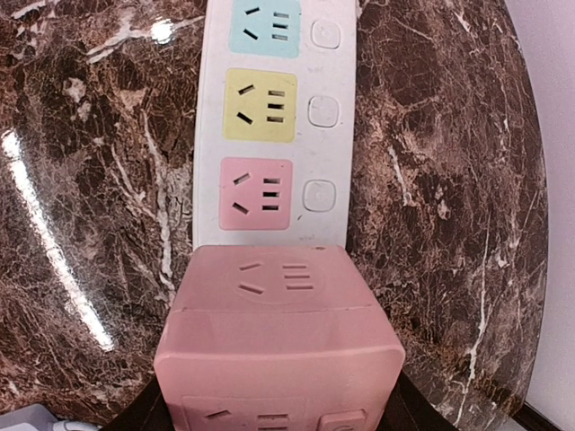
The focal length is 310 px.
Query: Is the spot at pixel (400, 194) nearer to the camera than the spot at pixel (216, 76), or the other way round?
[A] the spot at pixel (400, 194)
[B] the spot at pixel (216, 76)
Result: B
Query: What's the camera's distance to the spot at pixel (191, 52)?
[A] 30.7 centimetres
[B] 14.9 centimetres
Result: B
Query: What's the distance to the spot at pixel (34, 251) from the camera position?
[A] 14.5 centimetres
[B] 6.8 centimetres
Result: A
Query: Please estimate how far the spot at pixel (28, 243) lies from the spot at pixel (191, 52).
[A] 31.0 centimetres
[B] 14.9 centimetres
Result: B
